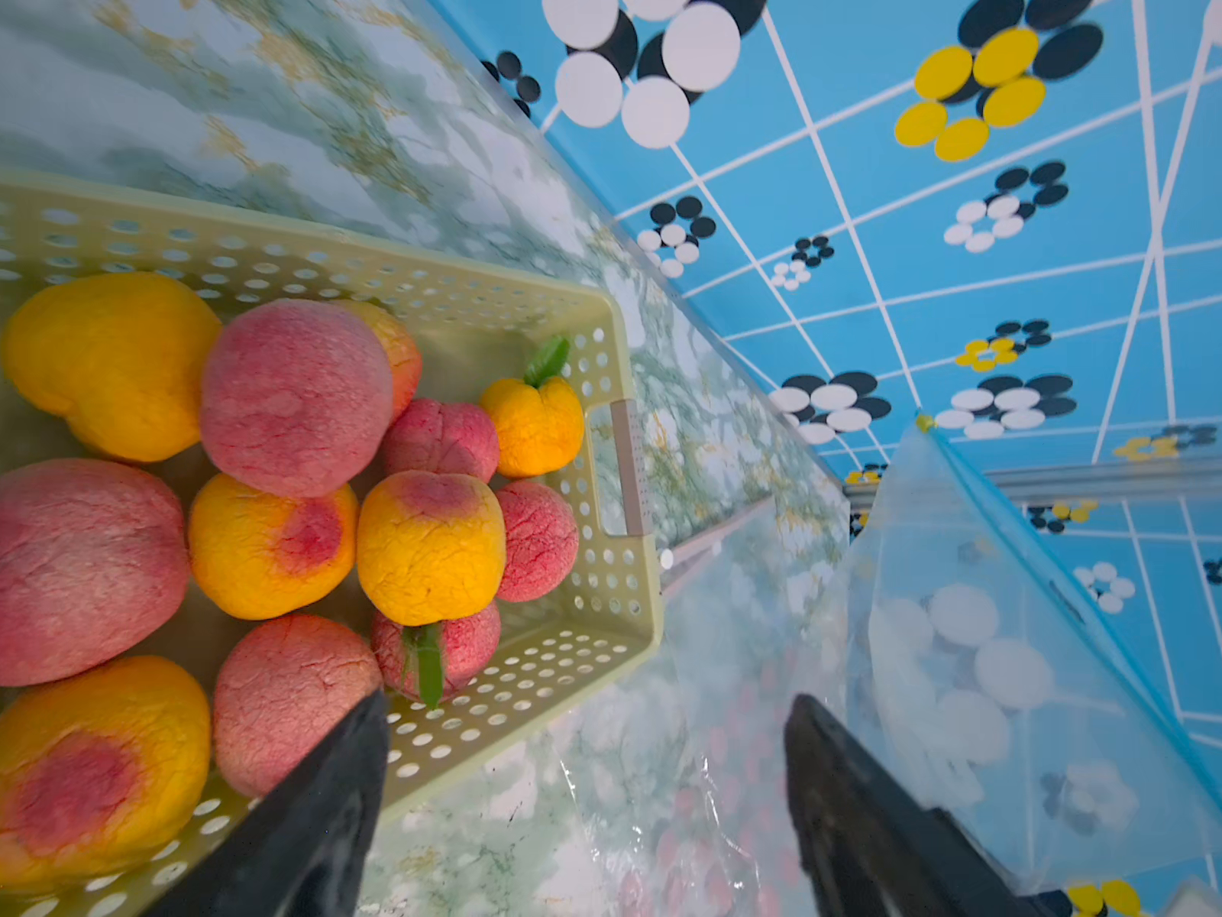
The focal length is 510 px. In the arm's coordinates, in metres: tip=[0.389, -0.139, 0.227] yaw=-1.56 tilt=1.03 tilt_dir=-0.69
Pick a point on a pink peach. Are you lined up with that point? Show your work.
Pink peach: at (289, 699)
Going straight down, the gripper lands at: (263, 640)
Error right in the picture ~ 0.007 m
Error up in the picture ~ -0.020 m
Picture right, in the arm's axes = (cos(yaw), sin(yaw)) = (cos(-1.56), sin(-1.56)) = (0.011, -1.000)
Picture up, in the arm's axes = (-sin(yaw), cos(yaw)) = (1.000, 0.011)
Move = error right * picture right + error up * picture up = 0.007 * (0.011, -1.000) + (-0.020) * (1.000, 0.011) = (-0.020, -0.007) m
Goal = tip + move = (0.389, -0.139) + (-0.020, -0.007) = (0.369, -0.146) m
Length of the move = sqrt((-0.020)**2 + (-0.007)**2) = 0.021 m
Lined up (within 0.02 m)? 0.021 >= 0.02, so no
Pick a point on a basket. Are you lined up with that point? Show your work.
Basket: at (265, 247)
Going straight down, the gripper lands at: (263, 640)
Error right in the picture ~ -0.029 m
Error up in the picture ~ 0.142 m
Picture right, in the arm's axes = (cos(yaw), sin(yaw)) = (cos(-1.56), sin(-1.56)) = (0.011, -1.000)
Picture up, in the arm's axes = (-sin(yaw), cos(yaw)) = (1.000, 0.011)
Move = error right * picture right + error up * picture up = -0.029 * (0.011, -1.000) + 0.142 * (1.000, 0.011) = (0.142, 0.031) m
Goal = tip + move = (0.389, -0.139) + (0.142, 0.031) = (0.531, -0.108) m
Length of the move = sqrt(0.142**2 + 0.031**2) = 0.145 m
Lined up (within 0.02 m)? 0.145 >= 0.02, so no
